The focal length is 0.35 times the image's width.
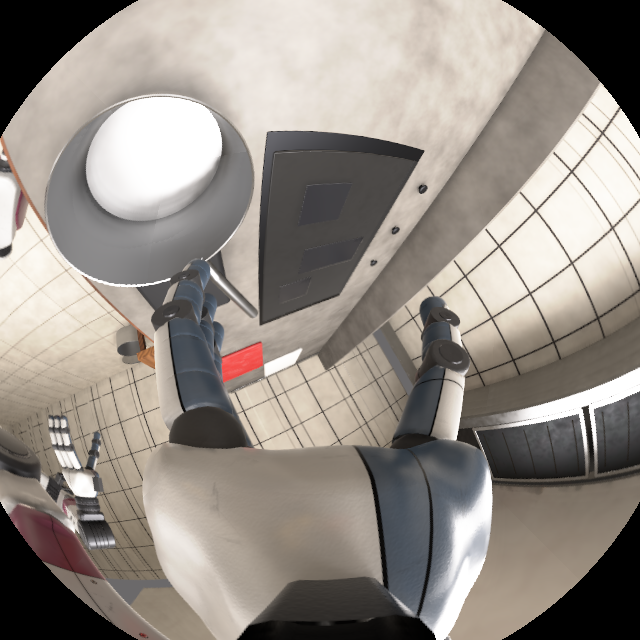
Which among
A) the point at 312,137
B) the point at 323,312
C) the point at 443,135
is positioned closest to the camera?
the point at 312,137

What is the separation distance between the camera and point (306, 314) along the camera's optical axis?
1.11 metres

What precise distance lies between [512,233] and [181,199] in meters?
1.89

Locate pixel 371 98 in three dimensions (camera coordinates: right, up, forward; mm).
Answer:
(92, 397, 247)

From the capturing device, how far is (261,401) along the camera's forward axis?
2.52m

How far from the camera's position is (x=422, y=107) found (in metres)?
0.28

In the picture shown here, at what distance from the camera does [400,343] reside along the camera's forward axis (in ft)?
8.80

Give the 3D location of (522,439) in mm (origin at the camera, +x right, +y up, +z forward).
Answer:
(1424, -840, 927)

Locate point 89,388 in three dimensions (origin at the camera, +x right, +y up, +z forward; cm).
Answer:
(-333.3, -99.0, 184.2)

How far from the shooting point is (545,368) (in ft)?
3.53

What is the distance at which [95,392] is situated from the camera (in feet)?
6.11

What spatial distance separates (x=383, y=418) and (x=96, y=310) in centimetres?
348.3

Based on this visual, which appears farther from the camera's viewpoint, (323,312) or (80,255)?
(323,312)

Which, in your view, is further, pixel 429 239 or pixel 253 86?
pixel 429 239

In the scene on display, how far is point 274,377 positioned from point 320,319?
1660mm

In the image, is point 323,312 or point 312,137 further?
point 323,312

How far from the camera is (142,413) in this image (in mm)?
2022

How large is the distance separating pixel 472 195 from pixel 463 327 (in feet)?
5.41

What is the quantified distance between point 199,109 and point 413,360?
2940mm

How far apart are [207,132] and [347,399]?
2938 mm

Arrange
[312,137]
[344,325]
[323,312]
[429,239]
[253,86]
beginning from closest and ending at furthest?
[253,86], [312,137], [429,239], [323,312], [344,325]

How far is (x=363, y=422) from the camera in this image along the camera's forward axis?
2691 mm

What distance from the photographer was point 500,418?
110.2 centimetres
